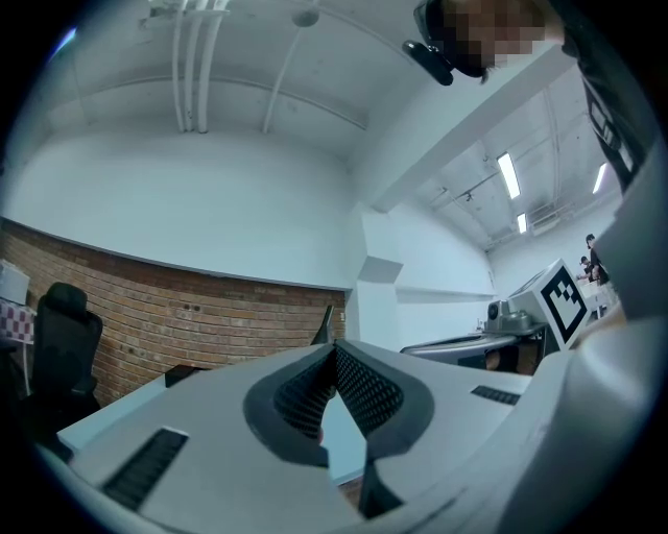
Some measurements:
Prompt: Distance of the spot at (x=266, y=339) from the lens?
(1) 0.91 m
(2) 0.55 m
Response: 1

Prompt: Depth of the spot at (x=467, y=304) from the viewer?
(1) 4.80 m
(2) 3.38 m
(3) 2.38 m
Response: 3

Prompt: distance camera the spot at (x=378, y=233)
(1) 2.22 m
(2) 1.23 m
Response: 2

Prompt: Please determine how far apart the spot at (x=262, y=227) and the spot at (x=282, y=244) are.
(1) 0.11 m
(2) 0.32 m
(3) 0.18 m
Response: 3

